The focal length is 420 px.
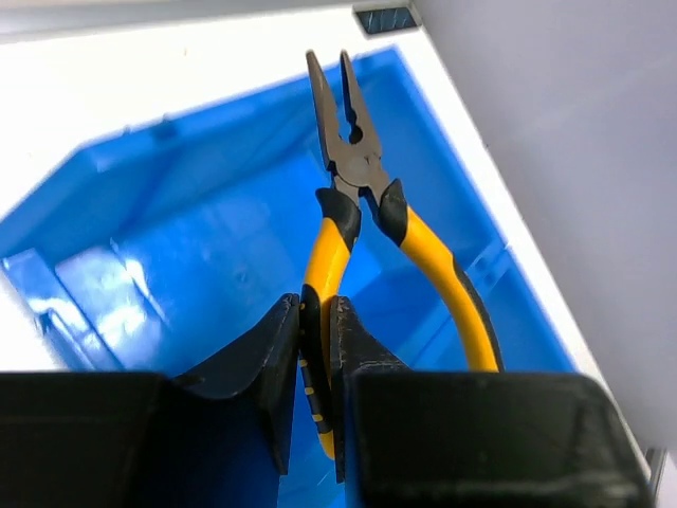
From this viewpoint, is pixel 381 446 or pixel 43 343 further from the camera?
pixel 43 343

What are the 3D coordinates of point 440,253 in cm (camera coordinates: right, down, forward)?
(3.6, -0.1, 13.6)

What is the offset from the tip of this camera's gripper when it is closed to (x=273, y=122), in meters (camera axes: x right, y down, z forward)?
(-0.027, -0.093, 0.084)

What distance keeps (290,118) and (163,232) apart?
106 mm

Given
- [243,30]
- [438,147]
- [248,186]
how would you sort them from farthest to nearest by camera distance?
1. [243,30]
2. [248,186]
3. [438,147]

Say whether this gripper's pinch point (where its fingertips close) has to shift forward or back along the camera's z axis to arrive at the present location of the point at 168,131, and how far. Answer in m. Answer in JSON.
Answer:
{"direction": "forward", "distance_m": 0.022}

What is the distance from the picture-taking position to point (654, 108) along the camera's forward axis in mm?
437

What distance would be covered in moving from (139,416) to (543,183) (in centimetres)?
59.8

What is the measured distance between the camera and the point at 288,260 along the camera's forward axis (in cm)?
30.7

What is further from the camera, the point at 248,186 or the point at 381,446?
the point at 248,186

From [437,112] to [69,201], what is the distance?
414 millimetres

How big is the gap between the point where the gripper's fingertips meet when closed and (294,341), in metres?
0.030

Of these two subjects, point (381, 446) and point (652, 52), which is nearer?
point (381, 446)

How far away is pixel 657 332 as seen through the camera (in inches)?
20.93

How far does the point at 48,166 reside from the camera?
232mm

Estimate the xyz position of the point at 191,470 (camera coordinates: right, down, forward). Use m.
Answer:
(-0.016, 0.025, 0.049)

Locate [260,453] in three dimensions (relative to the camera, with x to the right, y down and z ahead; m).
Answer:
(-0.012, 0.034, 0.072)

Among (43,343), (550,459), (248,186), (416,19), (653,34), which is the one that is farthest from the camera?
(416,19)

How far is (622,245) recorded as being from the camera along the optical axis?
0.513 m

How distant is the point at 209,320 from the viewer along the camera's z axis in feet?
0.866

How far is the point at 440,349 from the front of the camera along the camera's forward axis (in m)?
0.226

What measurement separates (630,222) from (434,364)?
42.4 centimetres

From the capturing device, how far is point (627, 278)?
525 millimetres

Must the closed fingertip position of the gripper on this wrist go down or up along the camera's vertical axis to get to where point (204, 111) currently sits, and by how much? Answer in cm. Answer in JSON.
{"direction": "up", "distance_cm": 8.2}

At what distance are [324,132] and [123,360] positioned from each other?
0.178m

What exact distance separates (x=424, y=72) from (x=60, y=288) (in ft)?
1.450

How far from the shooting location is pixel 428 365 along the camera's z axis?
0.216 metres
